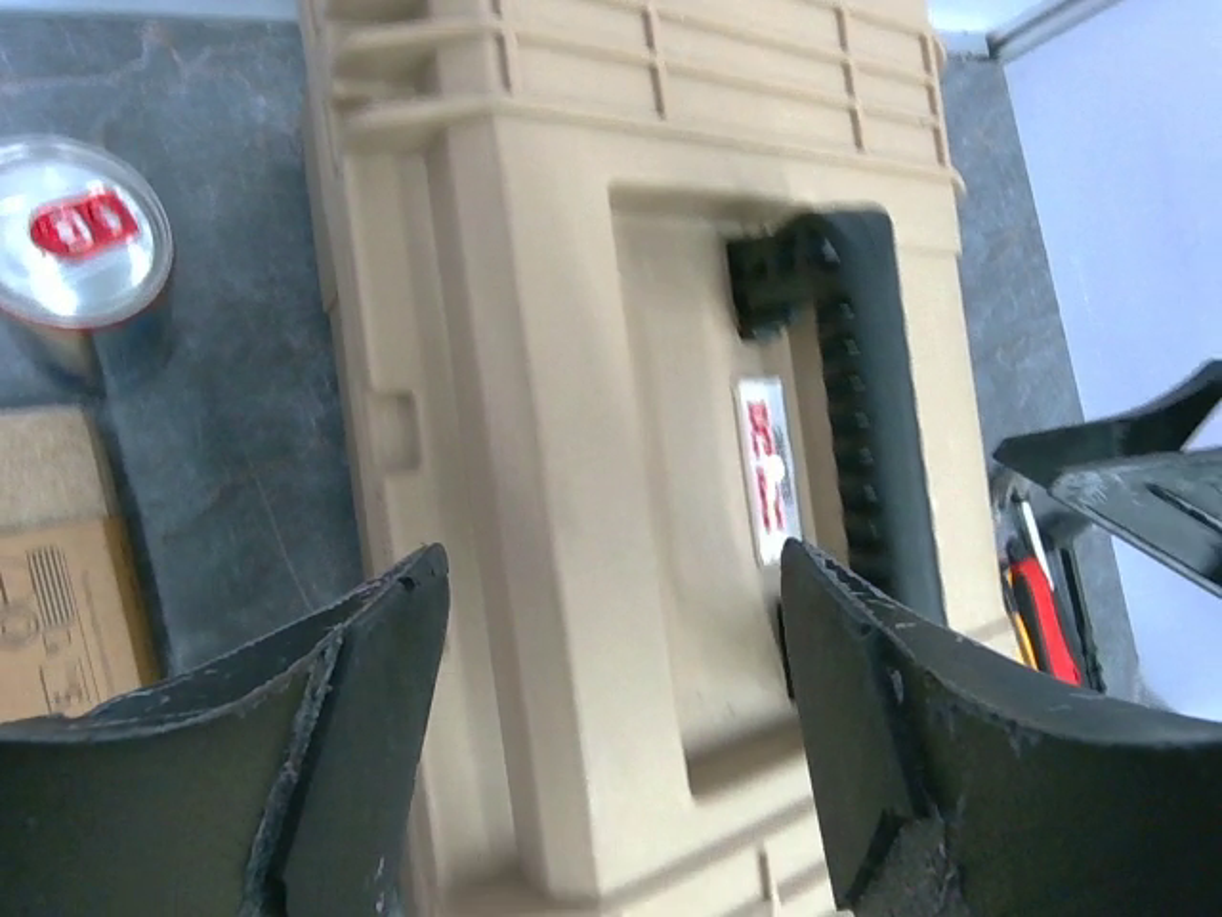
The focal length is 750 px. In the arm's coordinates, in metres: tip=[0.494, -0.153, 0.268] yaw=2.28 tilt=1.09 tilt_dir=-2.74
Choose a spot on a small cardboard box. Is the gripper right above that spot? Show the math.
Small cardboard box: at (73, 635)
Where the gripper would land: (535, 560)
Error right in the picture ≈ -0.106 m
Error up in the picture ≈ -0.027 m
Picture right, in the arm's axes = (cos(yaw), sin(yaw)) = (cos(2.28), sin(2.28)) = (-0.651, 0.759)
Picture up, in the arm's axes = (-sin(yaw), cos(yaw)) = (-0.759, -0.651)
Move = error right · picture right + error up · picture up = -0.106 · (-0.651, 0.759) + (-0.027) · (-0.759, -0.651) = (0.089, -0.063) m
New position = tip + move = (0.494, -0.153) + (0.089, -0.063) = (0.583, -0.216) m
Distance to move = √(0.089² + (-0.063)²) = 0.109 m
Lined up (within 0.02 m)? 0.109 ≥ 0.02, so no
